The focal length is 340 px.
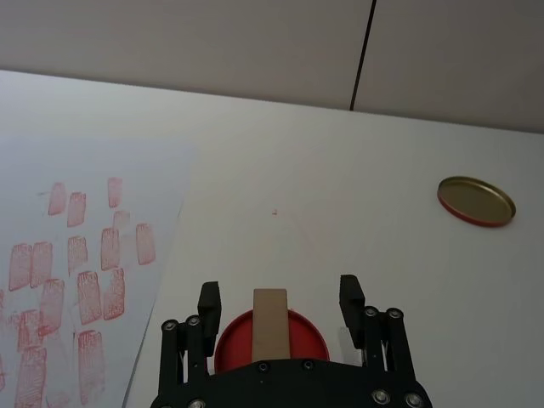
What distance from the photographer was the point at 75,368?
0.624 feet

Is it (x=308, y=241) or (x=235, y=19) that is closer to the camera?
(x=308, y=241)

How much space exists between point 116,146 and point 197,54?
17.2 centimetres

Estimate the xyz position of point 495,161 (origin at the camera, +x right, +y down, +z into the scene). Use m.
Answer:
(0.265, -0.051, 0.390)

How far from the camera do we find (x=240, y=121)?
1.353ft

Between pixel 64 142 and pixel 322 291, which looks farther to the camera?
pixel 64 142

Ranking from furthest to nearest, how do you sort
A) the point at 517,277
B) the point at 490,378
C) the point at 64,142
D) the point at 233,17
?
the point at 233,17
the point at 64,142
the point at 517,277
the point at 490,378

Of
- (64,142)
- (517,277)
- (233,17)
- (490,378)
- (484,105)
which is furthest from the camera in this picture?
(484,105)

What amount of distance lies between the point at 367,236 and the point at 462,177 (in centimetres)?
14.6

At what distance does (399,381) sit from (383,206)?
0.231 metres

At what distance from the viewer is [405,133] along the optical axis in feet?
1.378

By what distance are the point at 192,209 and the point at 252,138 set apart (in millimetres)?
133

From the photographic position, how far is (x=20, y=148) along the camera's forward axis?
342 millimetres

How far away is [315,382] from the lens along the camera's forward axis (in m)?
0.104

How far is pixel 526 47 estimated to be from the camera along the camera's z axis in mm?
383

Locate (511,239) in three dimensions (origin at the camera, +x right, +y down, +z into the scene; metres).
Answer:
(0.215, 0.031, 0.296)

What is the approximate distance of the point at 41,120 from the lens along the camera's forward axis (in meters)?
0.385

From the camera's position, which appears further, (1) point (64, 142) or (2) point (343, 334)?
(1) point (64, 142)

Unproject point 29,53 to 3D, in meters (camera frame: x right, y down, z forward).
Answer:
(-0.337, -0.211, 0.464)

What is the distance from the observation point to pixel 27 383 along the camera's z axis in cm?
18.3

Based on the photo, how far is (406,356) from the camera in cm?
12.7

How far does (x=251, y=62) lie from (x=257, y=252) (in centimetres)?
28.2

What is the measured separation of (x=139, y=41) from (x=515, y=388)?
1.679 ft
